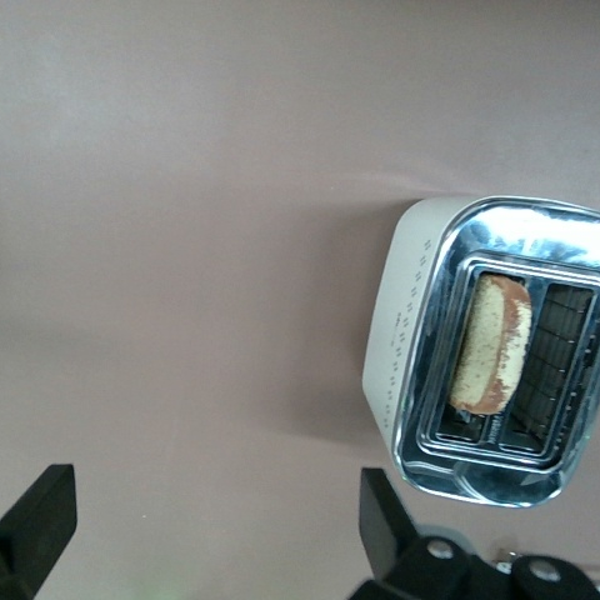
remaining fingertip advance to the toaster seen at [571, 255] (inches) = 7.9
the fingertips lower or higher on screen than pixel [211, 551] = higher
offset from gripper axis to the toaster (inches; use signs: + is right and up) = [+9.8, +2.8]
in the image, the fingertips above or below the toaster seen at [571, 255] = below
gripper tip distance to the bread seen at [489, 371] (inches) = 11.0
